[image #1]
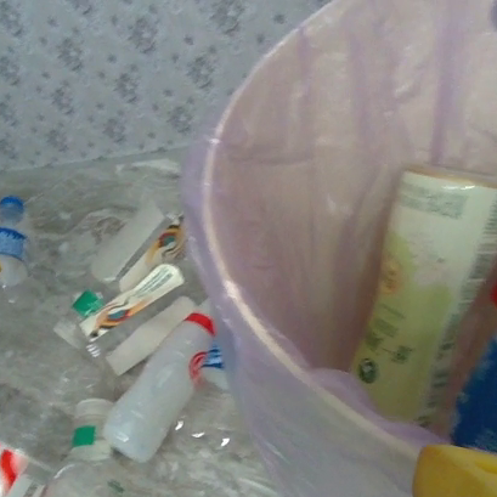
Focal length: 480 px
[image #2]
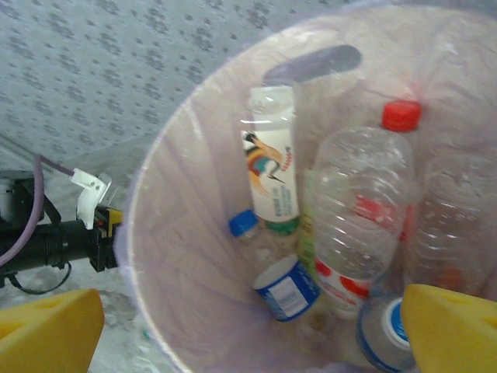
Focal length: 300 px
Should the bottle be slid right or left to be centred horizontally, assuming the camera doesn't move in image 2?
Left
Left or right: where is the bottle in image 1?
Left
